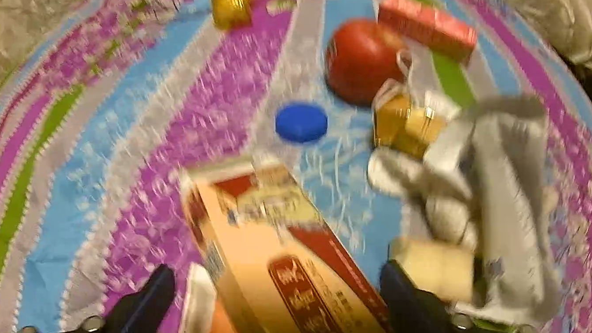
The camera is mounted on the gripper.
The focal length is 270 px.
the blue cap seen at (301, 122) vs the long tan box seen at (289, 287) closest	The long tan box
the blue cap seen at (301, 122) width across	4.0 centimeters
